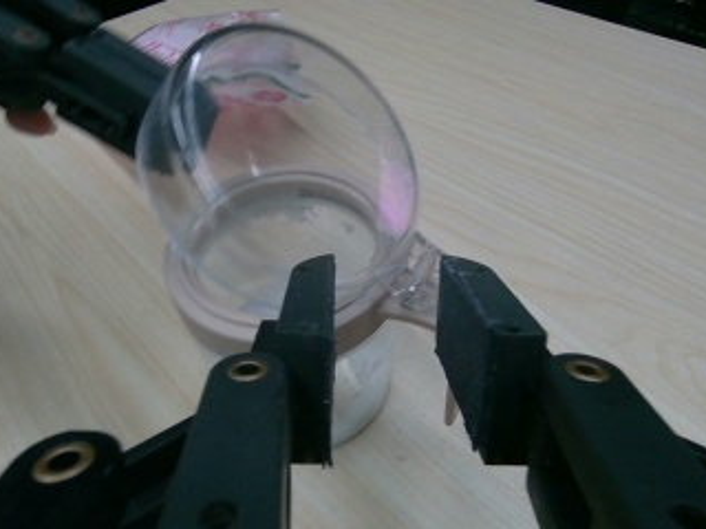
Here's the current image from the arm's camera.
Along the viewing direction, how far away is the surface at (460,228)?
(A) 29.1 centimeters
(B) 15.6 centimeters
A
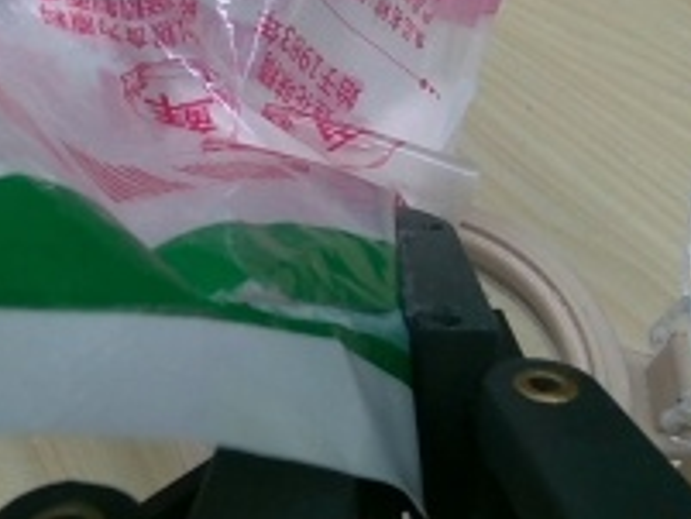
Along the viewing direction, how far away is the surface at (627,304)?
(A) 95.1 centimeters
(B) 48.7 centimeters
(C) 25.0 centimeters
C
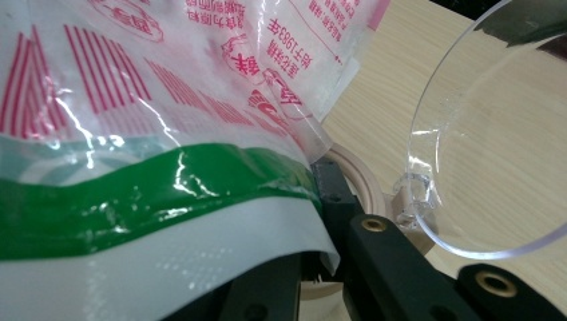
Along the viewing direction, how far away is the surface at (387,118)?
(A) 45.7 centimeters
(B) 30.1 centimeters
B
